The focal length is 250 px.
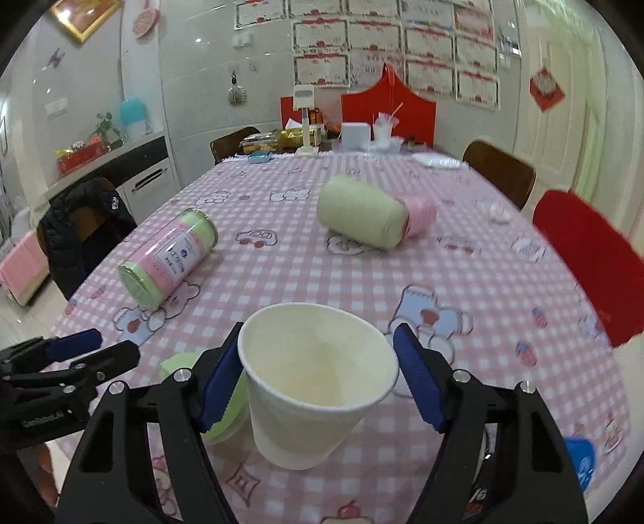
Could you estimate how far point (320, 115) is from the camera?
39.66 inches

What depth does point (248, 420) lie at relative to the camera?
0.503 ft

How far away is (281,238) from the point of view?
1.135 feet

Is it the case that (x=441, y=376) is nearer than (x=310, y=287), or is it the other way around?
(x=441, y=376)

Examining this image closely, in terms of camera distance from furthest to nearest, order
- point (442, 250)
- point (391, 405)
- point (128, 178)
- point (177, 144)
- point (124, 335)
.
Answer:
point (177, 144) > point (128, 178) > point (442, 250) > point (124, 335) > point (391, 405)

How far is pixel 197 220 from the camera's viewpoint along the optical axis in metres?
0.28

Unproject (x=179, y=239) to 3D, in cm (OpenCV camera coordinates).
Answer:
(-16.1, -2.8, 25.2)

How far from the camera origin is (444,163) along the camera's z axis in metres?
0.62

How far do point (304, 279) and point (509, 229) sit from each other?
14.73 inches

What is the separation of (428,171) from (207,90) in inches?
47.66

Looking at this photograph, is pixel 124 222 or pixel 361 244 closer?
pixel 361 244

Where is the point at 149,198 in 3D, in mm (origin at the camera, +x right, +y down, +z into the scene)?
(-967, -367, 1131)

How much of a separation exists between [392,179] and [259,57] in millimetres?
1029

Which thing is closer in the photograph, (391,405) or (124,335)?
(391,405)

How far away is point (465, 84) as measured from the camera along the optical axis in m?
0.84

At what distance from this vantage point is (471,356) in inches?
7.23

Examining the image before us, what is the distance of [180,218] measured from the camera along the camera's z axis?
0.912 feet

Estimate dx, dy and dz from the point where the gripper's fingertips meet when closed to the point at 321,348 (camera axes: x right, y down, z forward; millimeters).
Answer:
(0, 10, 1)

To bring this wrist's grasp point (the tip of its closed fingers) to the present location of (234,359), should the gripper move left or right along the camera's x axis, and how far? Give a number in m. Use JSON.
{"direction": "left", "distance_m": 0.036}

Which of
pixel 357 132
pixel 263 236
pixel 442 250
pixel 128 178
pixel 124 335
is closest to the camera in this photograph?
pixel 124 335

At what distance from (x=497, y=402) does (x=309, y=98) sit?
0.79m

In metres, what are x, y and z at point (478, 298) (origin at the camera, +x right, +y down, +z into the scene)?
(0.179, 0.038, 0.238)

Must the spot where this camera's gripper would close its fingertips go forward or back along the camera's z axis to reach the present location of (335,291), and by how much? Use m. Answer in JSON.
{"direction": "forward", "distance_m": 0.132}

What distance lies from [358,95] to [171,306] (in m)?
1.01

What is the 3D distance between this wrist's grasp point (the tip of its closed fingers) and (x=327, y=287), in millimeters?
137

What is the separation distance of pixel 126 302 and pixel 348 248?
1.003 feet

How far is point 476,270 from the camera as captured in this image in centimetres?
27.4
